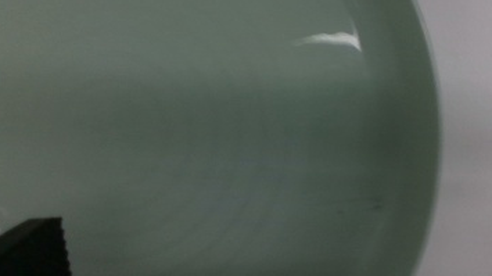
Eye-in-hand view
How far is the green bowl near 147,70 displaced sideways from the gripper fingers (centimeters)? 5.5 centimeters left
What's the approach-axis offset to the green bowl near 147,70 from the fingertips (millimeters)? 79 millimeters
